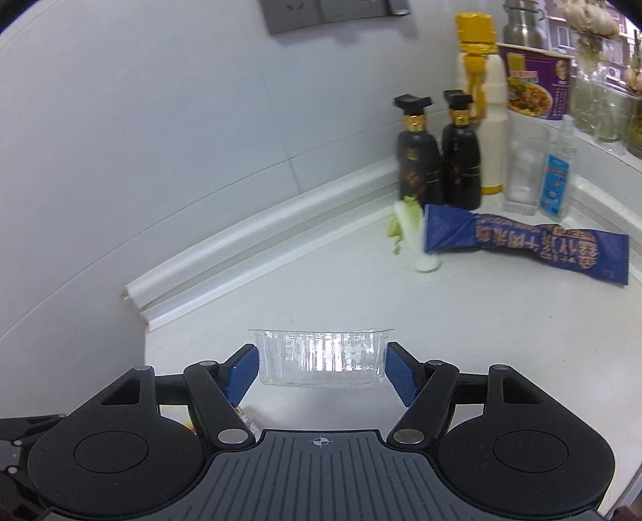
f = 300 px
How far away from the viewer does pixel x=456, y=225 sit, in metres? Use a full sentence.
Looking through the camera, pixel x=456, y=225 is about 0.29 m away.
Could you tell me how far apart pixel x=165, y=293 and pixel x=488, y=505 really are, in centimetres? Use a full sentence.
The vector from pixel x=165, y=293 to pixel x=488, y=505 has a length of 38 cm.
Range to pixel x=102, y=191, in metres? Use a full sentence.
Seen from the camera, pixel x=102, y=191 lies at a depth of 0.25 m.
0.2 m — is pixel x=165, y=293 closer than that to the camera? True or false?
False.
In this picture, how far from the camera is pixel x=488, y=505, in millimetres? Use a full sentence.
The distance between the lens and pixel x=488, y=505 is 34 mm.
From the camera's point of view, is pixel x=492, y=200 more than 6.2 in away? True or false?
True.
